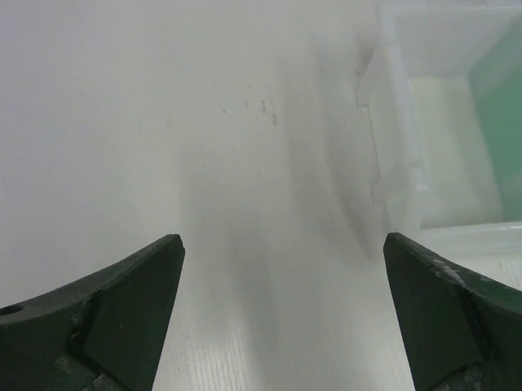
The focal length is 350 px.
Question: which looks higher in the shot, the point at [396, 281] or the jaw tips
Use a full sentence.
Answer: In the shot, the jaw tips appear higher than the point at [396, 281].

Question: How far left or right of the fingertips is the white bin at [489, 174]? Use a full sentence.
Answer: Laterally, the white bin at [489, 174] lies away from the gripper tips by 6.9 in right.

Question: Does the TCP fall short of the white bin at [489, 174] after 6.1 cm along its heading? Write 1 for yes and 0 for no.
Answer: 1

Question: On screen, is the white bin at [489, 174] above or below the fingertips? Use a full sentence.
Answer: The white bin at [489, 174] appears above the fingertips in the image.

